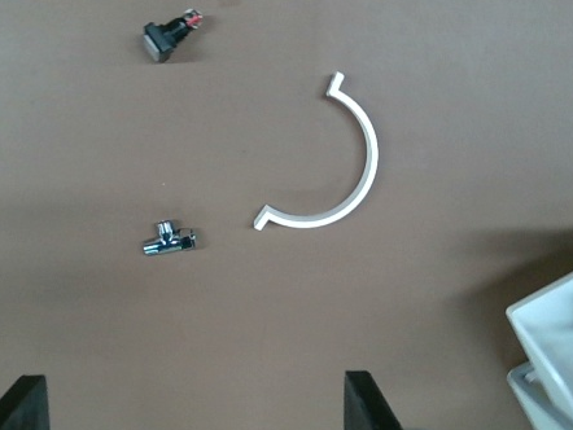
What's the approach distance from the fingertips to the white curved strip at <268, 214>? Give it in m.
0.409

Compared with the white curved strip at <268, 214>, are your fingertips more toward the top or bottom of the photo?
bottom

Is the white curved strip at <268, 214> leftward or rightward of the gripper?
right

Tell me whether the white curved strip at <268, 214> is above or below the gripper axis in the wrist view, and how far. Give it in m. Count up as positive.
+0.004

